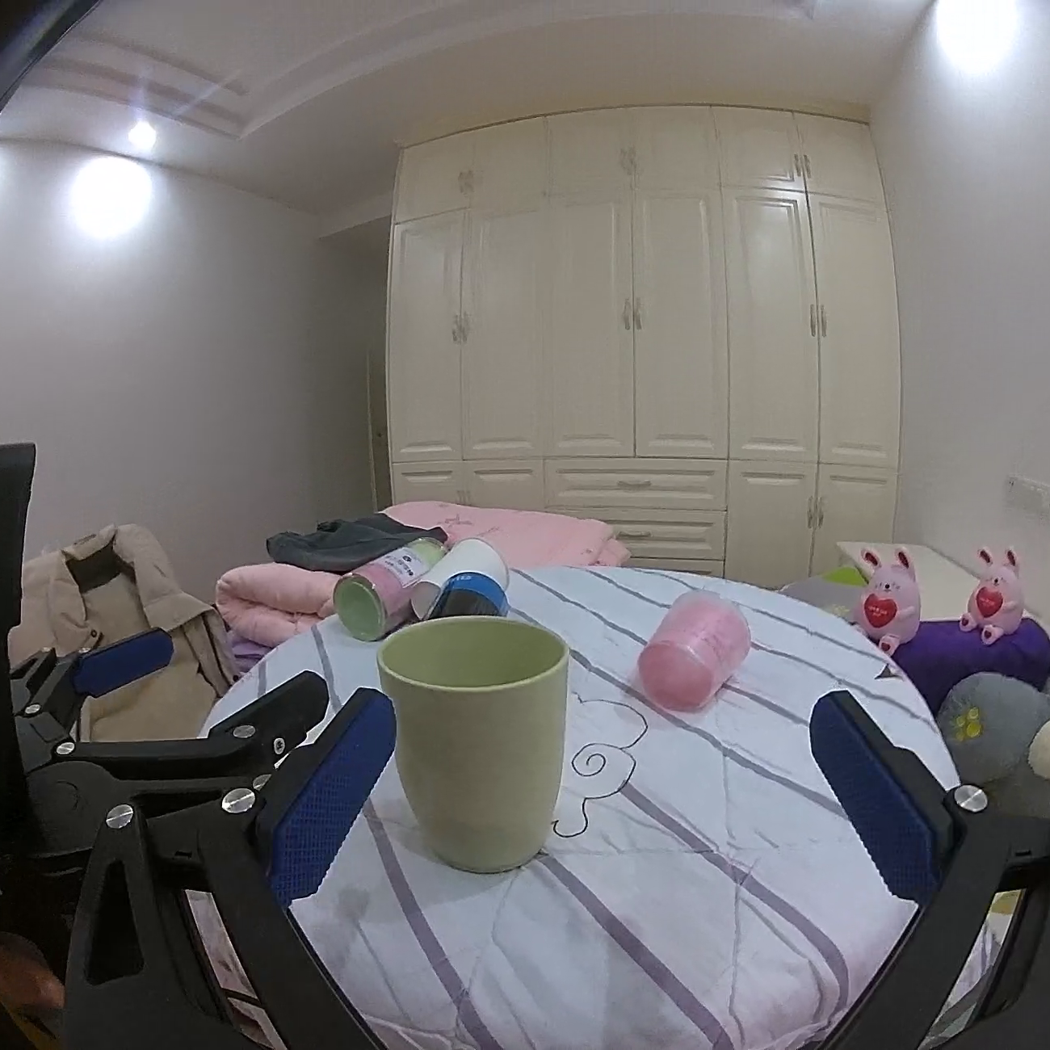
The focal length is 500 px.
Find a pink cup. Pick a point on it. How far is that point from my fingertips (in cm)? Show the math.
Where the fingertips would meet: at (604, 691), depth ≈ 12.9 cm
Pink cup: at (694, 650), depth ≈ 30.7 cm
Forward = object depth − fingertip depth = 30.7 − 12.9 = 17.8 cm
Right of the fingertips ≈ 5.8 cm
Down from the fingertips ≈ 2.4 cm
Straight-line distance = √(forward² + right² + down²) = √(17.8² + 5.8² + 2.4²) = 18.9 cm
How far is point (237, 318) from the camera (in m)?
2.103
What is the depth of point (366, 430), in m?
3.530
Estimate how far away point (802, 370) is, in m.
1.877
